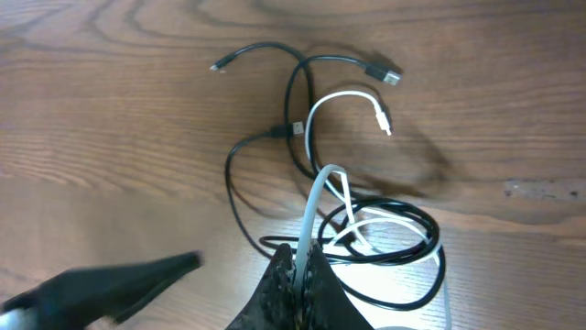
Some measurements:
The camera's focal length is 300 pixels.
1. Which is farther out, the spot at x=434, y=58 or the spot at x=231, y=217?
the spot at x=231, y=217
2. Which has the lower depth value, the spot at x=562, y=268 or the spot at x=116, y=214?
the spot at x=562, y=268
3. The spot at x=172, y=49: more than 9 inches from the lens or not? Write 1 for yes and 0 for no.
1
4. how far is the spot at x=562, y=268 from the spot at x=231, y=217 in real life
12.9 inches
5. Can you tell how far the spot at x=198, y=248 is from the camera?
15.6 inches
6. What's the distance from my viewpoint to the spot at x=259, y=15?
13.4 inches
